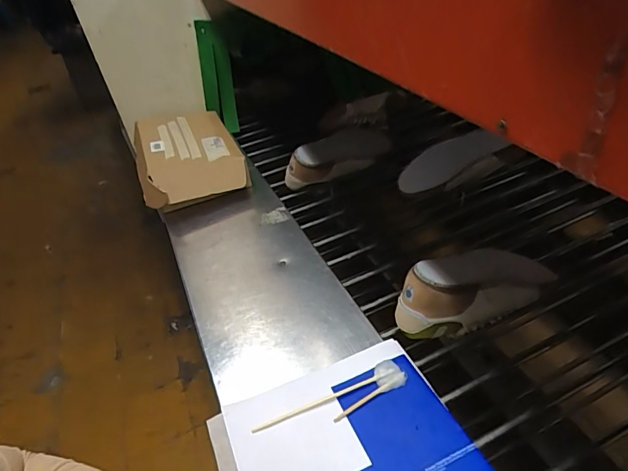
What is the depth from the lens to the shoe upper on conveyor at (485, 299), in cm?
62.1
